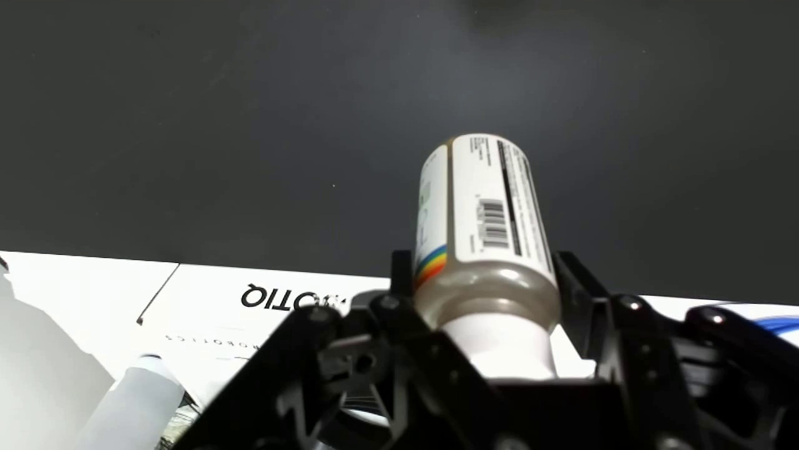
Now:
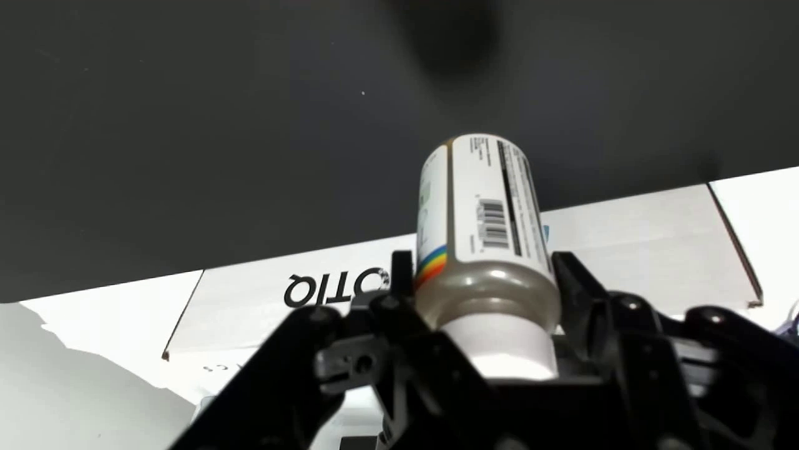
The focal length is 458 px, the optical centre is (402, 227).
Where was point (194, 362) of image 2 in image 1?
[159, 331]
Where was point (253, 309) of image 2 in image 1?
[215, 301]
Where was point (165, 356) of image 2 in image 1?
[139, 321]
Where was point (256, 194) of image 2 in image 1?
[242, 223]
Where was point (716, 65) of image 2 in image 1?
hidden
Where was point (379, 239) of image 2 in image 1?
[318, 273]
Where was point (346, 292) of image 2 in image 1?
[287, 304]
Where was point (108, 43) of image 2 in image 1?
[184, 115]
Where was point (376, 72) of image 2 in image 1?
[345, 177]
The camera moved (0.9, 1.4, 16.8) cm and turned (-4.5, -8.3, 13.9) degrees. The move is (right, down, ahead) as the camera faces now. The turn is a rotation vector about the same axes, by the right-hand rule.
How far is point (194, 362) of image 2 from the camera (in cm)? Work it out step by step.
Same point in image 1: (159, 331)
Lens distortion: small
Without the rotation = (159, 331) rotated by (4.5, 8.3, -13.9) degrees = (266, 332)
Parallax in x = 266 - 194 = 72 px
Pixels from centre = 266 - 402 = -136 px
Depth = (focal length · move right - pixels from centre · move ahead) / parallax = (458 · 0.9 - (-136) · 16.8) / 72 = (412.2 - (-2284.8)) / 72 = 2697 / 72 = 37.5 cm
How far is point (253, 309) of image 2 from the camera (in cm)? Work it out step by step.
Same point in image 1: (215, 301)
Lens distortion: small
Without the rotation = (215, 301) rotated by (4.5, 8.3, -13.9) degrees = (307, 295)
Parallax in x = 307 - 253 = 54 px
Pixels from centre = 307 - 402 = -95 px
Depth = (focal length · move right - pixels from centre · move ahead) / parallax = (458 · 0.9 - (-95) · 16.8) / 54 = (412.2 - (-1596)) / 54 = 2008.2 / 54 = 37.2 cm
